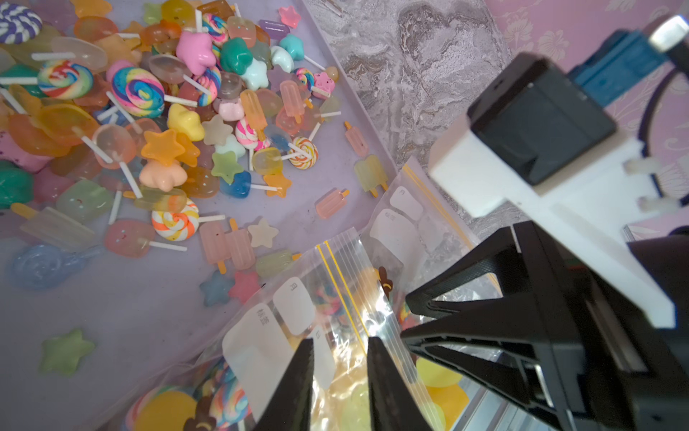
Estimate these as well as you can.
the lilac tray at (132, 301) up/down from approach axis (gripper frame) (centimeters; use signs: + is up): -2.4
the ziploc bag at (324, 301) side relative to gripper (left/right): left
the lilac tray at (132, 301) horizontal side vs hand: left
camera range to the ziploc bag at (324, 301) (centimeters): 14.6
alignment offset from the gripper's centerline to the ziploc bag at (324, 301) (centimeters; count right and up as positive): [-1.1, -2.3]
